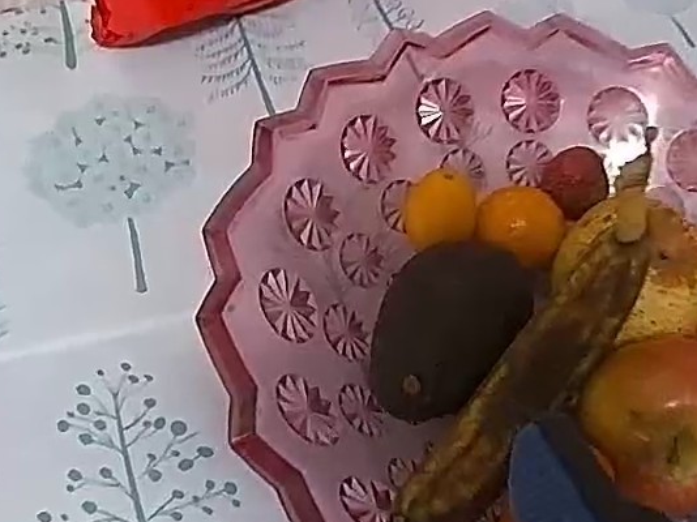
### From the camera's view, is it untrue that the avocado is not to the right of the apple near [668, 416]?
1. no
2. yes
1.

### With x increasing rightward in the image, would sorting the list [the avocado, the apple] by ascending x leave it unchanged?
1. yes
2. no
1.

